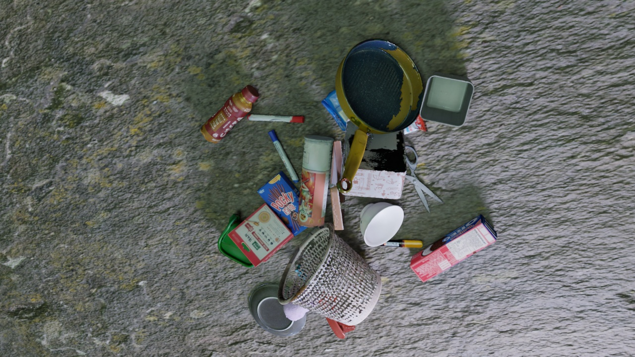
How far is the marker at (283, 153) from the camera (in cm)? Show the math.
Edges: (270, 130), (297, 183)
Real size across the view ~ 14.8 cm
Apparent size = sqrt((297 - 270)**2 + (183 - 130)**2) = 59 px
Focal length ~ 460 px
Depth = focal length * real size / apparent size = 460 * 14.8 / 59 = 115.4 cm
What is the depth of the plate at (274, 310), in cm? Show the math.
Edges: (254, 287), (296, 334)
Real size across the view ~ 18.0 cm
Apparent size = sqrt((296 - 254)**2 + (334 - 287)**2) = 63 px
Depth = focal length * real size / apparent size = 460 * 18.0 / 63 = 131.4 cm
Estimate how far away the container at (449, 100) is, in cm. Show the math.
Edges: (452, 77), (442, 123)
Real size across the view ~ 9.8 cm
Apparent size = sqrt((452 - 442)**2 + (123 - 77)**2) = 47 px
Depth = focal length * real size / apparent size = 460 * 9.8 / 47 = 95.9 cm
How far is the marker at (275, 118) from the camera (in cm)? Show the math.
Edges: (247, 117), (304, 119)
Real size across the view ~ 14.0 cm
Apparent size = sqrt((304 - 247)**2 + (119 - 117)**2) = 57 px
Depth = focal length * real size / apparent size = 460 * 14.0 / 57 = 113.0 cm
